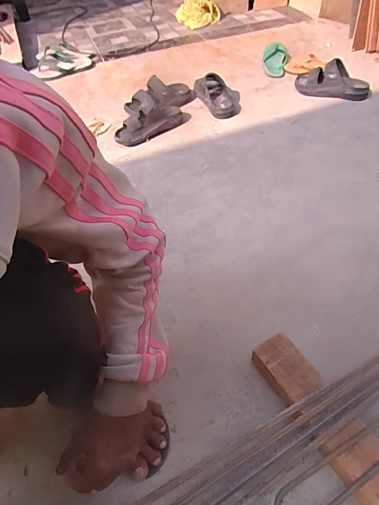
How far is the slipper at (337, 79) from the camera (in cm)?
112.0
